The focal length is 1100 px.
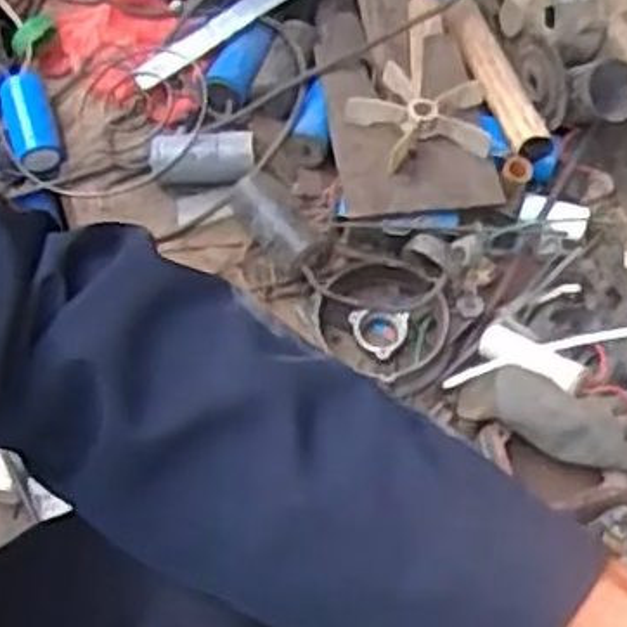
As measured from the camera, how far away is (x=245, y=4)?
1.285m

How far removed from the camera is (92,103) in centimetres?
125.6

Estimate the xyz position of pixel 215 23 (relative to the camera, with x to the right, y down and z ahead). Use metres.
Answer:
(-0.115, -0.340, 1.290)

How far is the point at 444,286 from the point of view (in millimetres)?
1035

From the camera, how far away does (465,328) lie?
1051 mm

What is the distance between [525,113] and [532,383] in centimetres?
31.9

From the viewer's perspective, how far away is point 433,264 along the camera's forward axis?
1.040m

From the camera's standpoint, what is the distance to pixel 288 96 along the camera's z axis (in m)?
1.207

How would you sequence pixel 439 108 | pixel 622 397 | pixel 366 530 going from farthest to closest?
pixel 439 108 → pixel 622 397 → pixel 366 530

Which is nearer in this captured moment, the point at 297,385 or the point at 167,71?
the point at 297,385

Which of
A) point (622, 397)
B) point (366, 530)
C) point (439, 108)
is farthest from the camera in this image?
point (439, 108)

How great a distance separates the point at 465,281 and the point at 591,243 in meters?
0.171

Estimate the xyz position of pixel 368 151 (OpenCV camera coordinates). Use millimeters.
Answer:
(54, -161, 1104)

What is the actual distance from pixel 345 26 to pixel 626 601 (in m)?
1.008

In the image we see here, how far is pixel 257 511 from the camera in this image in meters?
0.383

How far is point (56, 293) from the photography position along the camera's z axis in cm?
38.6

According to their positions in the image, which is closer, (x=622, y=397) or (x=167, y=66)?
(x=622, y=397)

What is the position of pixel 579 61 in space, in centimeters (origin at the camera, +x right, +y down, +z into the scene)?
(27.0, -25.6, 114.4)

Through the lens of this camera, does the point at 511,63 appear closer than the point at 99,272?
No

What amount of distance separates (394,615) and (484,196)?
74.0cm

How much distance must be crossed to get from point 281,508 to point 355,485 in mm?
27

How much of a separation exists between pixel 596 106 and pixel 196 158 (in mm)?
415

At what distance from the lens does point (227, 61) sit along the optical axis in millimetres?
1259
